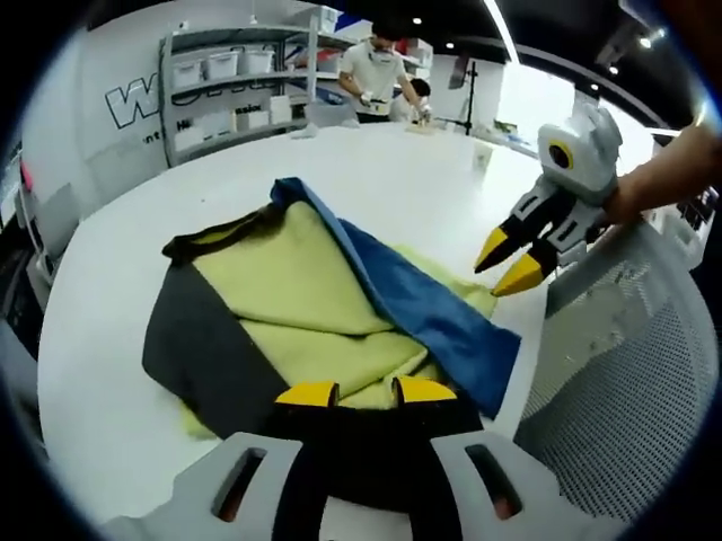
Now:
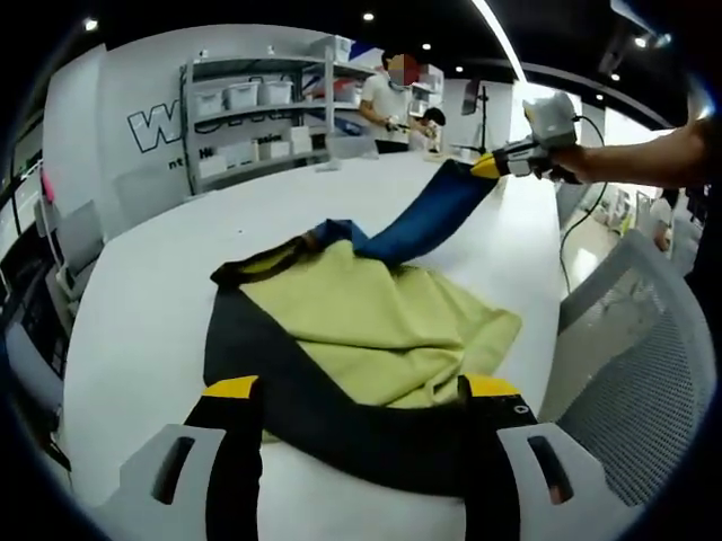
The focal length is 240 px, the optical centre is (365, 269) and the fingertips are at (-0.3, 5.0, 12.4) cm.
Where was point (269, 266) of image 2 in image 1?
[222, 237]
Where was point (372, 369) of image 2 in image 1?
[323, 356]
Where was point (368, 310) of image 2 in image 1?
[322, 288]
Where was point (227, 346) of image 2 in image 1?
[168, 327]
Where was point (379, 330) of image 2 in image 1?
[333, 311]
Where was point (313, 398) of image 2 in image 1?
[251, 390]
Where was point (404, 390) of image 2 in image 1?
[359, 384]
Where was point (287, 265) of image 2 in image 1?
[241, 236]
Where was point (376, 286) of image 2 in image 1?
[333, 260]
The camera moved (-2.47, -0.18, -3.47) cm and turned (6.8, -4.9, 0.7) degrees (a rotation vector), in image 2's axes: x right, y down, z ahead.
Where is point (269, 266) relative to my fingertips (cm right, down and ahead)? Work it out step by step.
Same point in image 1: (222, 237)
Lens distortion: too large to triangulate
Depth ≈ 33.9 cm
Right of the camera ≈ -14.4 cm
Down from the camera ≈ -0.5 cm
From the fingertips = (right, down, depth) - fingertips = (-14.4, -0.5, 33.9) - (-0.3, 5.0, 12.4) = (-14.1, -5.5, 21.5) cm
Between the fingers? no
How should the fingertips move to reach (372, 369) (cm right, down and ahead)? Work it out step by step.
Same point in image 1: (323, 356)
Lens distortion: too large to triangulate
Depth ≈ 20.1 cm
Right of the camera ≈ 0.7 cm
Down from the camera ≈ 8.8 cm
From the fingertips = (right, down, depth) - fingertips = (0.7, 8.8, 20.1) - (-0.3, 5.0, 12.4) = (1.0, 3.8, 7.7) cm
Between the fingers? no
